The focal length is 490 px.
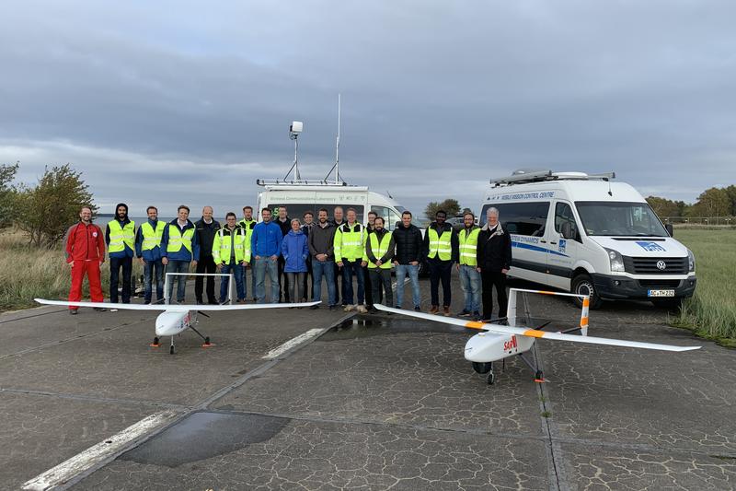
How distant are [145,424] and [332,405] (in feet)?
5.15

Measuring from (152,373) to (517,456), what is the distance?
3971 mm

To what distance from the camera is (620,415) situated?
14.2 feet

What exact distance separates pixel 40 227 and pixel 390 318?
16809 mm

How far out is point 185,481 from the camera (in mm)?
3168

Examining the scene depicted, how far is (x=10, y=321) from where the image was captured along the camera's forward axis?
27.3 ft

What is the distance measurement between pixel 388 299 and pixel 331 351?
280 cm

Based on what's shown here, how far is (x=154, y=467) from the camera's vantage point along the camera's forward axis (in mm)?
3338

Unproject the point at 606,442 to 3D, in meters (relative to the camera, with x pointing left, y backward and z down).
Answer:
(-1.85, -3.77, 1.52)

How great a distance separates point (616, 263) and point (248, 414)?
709 cm

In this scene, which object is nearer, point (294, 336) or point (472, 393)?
point (472, 393)

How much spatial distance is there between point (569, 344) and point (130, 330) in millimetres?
6561

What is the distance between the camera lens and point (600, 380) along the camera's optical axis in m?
5.30

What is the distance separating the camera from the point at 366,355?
6.19 m

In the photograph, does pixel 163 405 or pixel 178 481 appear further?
pixel 163 405

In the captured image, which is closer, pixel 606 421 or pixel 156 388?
pixel 606 421

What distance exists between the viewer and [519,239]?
11.4m

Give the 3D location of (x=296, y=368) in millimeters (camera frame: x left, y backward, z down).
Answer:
(811, -5555, 1403)

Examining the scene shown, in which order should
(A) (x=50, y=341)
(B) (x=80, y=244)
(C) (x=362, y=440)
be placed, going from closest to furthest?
(C) (x=362, y=440) < (A) (x=50, y=341) < (B) (x=80, y=244)

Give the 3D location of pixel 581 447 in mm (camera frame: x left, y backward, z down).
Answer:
(-1615, -3686, 1521)

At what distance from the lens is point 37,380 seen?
5.15m

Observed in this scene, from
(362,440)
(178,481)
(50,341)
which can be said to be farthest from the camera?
(50,341)

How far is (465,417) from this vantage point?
167 inches
